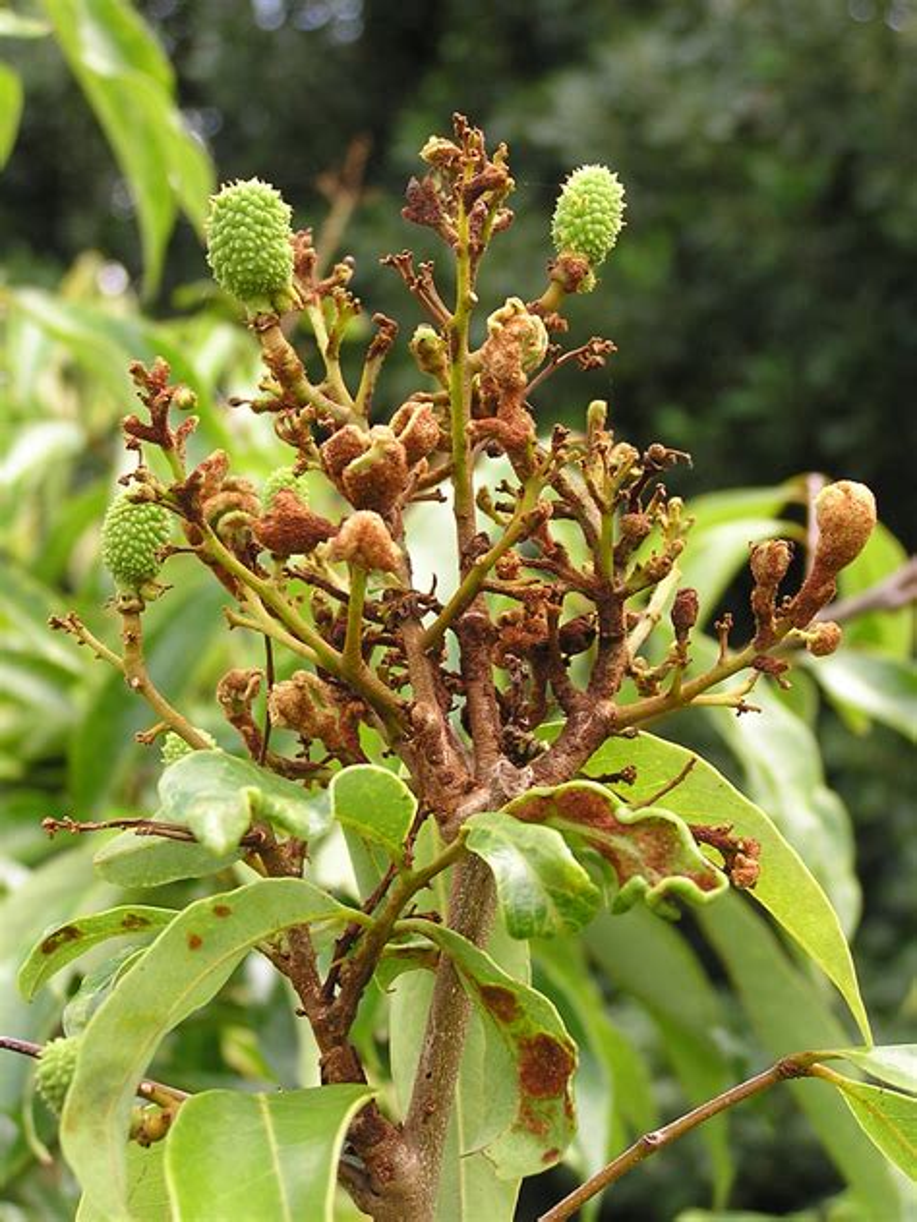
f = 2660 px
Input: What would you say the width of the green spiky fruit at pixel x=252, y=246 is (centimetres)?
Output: roughly 1.3 cm
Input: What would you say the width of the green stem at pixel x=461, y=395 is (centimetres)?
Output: roughly 0.3 cm
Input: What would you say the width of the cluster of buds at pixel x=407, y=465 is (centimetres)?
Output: roughly 10.5 cm
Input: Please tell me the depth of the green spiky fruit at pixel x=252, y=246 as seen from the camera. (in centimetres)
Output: Somewhere near 40.5 cm.
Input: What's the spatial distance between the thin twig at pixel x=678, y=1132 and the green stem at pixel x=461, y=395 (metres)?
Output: It comes to 0.122 m.
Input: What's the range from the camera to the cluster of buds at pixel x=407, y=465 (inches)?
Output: Maybe 15.7 in.
